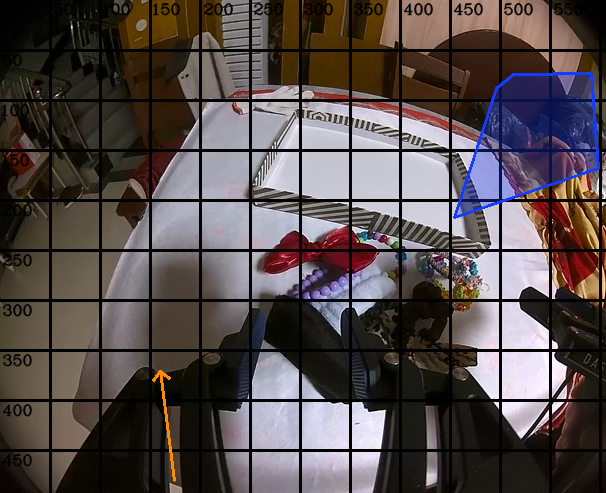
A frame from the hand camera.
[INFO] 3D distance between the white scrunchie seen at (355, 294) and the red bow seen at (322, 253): 52 mm
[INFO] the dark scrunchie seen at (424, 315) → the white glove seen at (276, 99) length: 508 mm
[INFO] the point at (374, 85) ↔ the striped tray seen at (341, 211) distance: 906 mm
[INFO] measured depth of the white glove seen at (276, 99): 442 mm
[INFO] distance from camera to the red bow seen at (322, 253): 225 mm
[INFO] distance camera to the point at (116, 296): 215 mm
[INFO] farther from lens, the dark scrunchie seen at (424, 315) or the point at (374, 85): the point at (374, 85)
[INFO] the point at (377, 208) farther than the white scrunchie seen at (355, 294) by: 99 mm
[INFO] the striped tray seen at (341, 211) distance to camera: 262 mm
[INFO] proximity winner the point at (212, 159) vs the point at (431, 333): the point at (431, 333)
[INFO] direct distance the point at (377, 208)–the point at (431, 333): 174 mm
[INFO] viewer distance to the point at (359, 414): 179 mm
